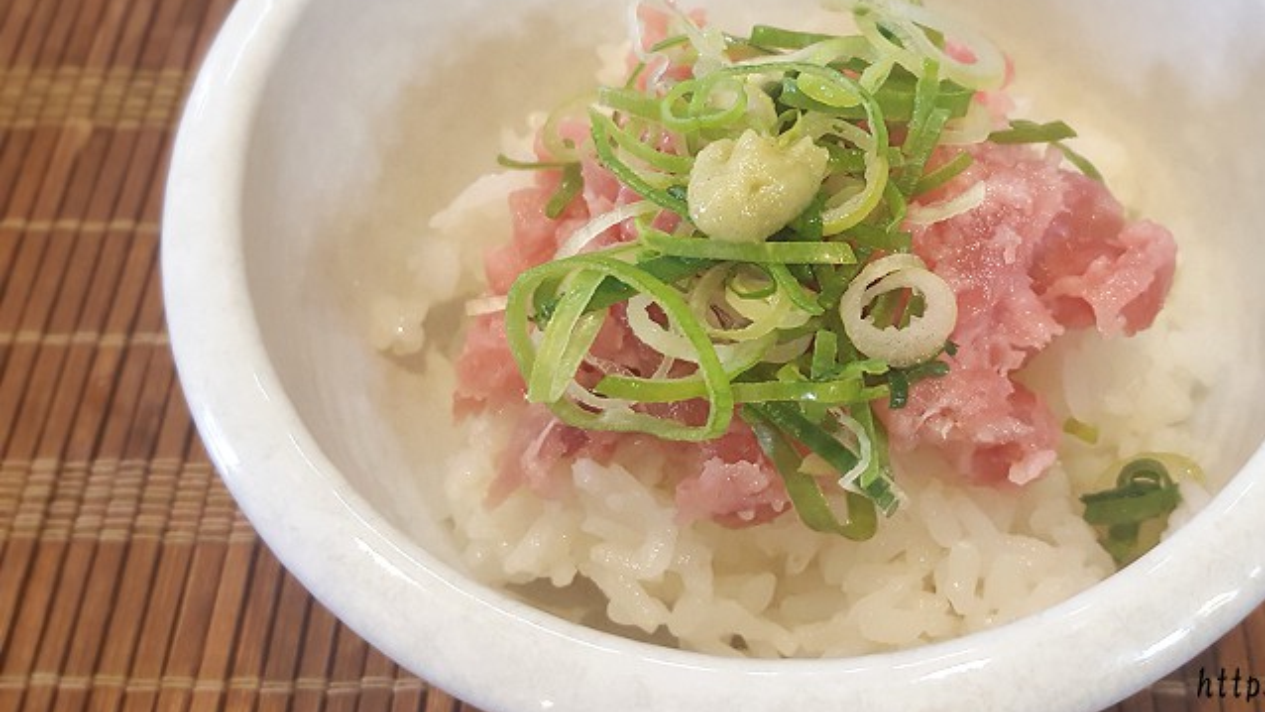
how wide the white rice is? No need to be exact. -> Just about 8cm.
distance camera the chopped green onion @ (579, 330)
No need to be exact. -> I'd say 19cm.
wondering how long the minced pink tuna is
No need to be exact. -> 8cm end to end.
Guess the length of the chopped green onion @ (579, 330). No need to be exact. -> I'd say 3cm.
